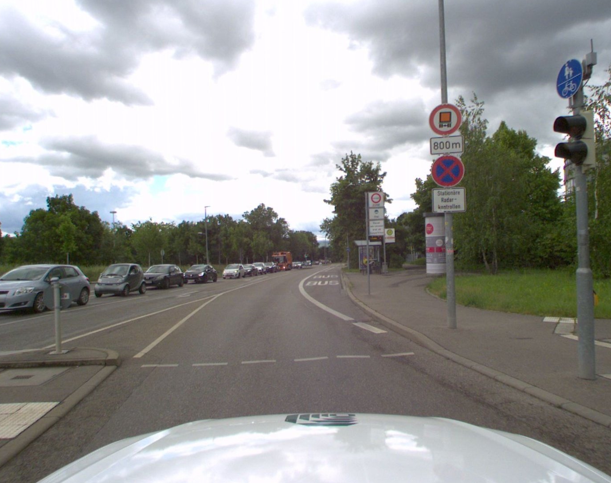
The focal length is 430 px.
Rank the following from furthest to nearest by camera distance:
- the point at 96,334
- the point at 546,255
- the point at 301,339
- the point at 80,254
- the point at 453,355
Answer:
the point at 80,254 → the point at 546,255 → the point at 96,334 → the point at 301,339 → the point at 453,355

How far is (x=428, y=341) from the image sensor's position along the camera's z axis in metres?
7.04

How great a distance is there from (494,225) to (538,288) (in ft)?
33.6

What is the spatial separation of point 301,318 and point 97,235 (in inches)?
1783

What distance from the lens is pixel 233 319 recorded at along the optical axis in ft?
37.2

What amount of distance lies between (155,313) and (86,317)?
184 centimetres

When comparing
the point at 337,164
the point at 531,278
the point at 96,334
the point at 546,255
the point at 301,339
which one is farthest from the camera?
the point at 337,164

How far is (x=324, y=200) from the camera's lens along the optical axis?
4322 centimetres

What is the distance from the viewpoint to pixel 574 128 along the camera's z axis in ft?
14.9

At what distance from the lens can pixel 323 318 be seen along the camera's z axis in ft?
35.9

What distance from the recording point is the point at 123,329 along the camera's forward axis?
32.9ft

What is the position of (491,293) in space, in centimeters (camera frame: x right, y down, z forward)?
(535, 149, 1221)

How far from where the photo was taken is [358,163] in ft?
141

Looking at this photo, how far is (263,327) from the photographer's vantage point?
9.66 meters

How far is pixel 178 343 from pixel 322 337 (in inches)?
109

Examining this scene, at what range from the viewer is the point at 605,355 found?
6.11 meters

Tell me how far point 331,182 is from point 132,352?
3666cm

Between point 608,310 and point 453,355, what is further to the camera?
point 608,310

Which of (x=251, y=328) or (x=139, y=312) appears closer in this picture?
(x=251, y=328)

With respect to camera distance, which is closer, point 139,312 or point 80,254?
point 139,312

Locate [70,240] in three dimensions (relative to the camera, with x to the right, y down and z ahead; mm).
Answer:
(-20964, -27, 38884)

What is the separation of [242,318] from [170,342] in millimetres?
3331

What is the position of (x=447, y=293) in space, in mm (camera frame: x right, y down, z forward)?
(4940, 1813, 14825)
